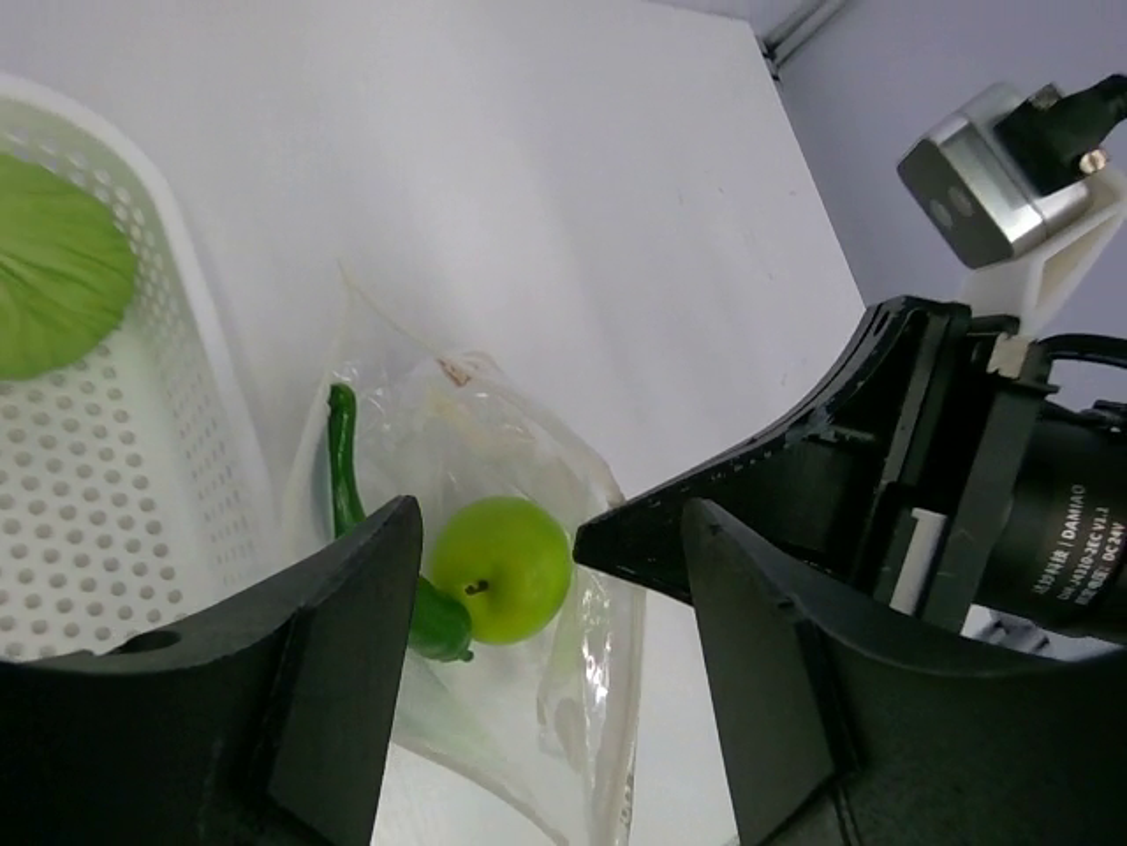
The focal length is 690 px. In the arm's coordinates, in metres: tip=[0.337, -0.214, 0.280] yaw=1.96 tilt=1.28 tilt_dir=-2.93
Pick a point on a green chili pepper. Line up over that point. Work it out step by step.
Green chili pepper: pixel (441, 635)
Spot straight below the gripper: (302, 614)
Error right in the image ~ 0.057 m
Error up in the image ~ -0.011 m
Image right, in the arm's axes = (cos(yaw), sin(yaw)) = (cos(1.96), sin(1.96)) = (-0.379, 0.925)
Image up, in the arm's axes = (-sin(yaw), cos(yaw)) = (-0.925, -0.379)
Move = error right * image right + error up * image up = 0.057 * (-0.379, 0.925) + (-0.011) * (-0.925, -0.379) = (-0.011, 0.057) m
Goal = tip + move = (0.337, -0.214) + (-0.011, 0.057) = (0.326, -0.157) m
Distance to move = sqrt((-0.011)**2 + 0.057**2) = 0.058 m
Lined up before moving (within 0.02 m)? 0.058 >= 0.02, so no
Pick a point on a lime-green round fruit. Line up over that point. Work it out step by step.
Lime-green round fruit: pixel (502, 554)
Spot straight below the gripper: (302, 614)
Error right in the image ~ 0.087 m
Error up in the image ~ 0.032 m
Image right, in the arm's axes = (cos(yaw), sin(yaw)) = (cos(1.96), sin(1.96)) = (-0.379, 0.925)
Image up, in the arm's axes = (-sin(yaw), cos(yaw)) = (-0.925, -0.379)
Move = error right * image right + error up * image up = 0.087 * (-0.379, 0.925) + 0.032 * (-0.925, -0.379) = (-0.063, 0.068) m
Goal = tip + move = (0.337, -0.214) + (-0.063, 0.068) = (0.274, -0.146) m
Distance to move = sqrt((-0.063)**2 + 0.068**2) = 0.093 m
Lined up before moving (within 0.02 m)? 0.093 >= 0.02, so no
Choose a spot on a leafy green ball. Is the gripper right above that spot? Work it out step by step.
Leafy green ball: pixel (67, 263)
Spot straight below the gripper: (302, 614)
Error right in the image ~ -0.129 m
Error up in the image ~ 0.128 m
Image right, in the arm's axes = (cos(yaw), sin(yaw)) = (cos(1.96), sin(1.96)) = (-0.379, 0.925)
Image up, in the arm's axes = (-sin(yaw), cos(yaw)) = (-0.925, -0.379)
Move = error right * image right + error up * image up = -0.129 * (-0.379, 0.925) + 0.128 * (-0.925, -0.379) = (-0.070, -0.168) m
Goal = tip + move = (0.337, -0.214) + (-0.070, -0.168) = (0.267, -0.382) m
Distance to move = sqrt((-0.070)**2 + (-0.168)**2) = 0.182 m
Lined up (within 0.02 m)? 0.182 >= 0.02, so no
